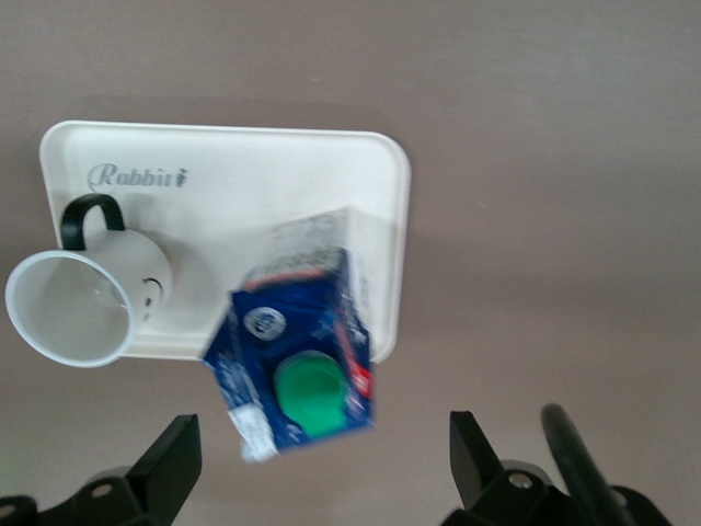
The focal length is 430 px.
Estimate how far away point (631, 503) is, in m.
0.093
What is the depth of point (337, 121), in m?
0.351
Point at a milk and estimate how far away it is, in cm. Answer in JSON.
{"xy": [301, 356], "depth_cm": 20.2}
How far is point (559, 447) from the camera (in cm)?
11.7
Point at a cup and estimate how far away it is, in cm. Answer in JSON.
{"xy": [82, 301], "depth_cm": 36.3}
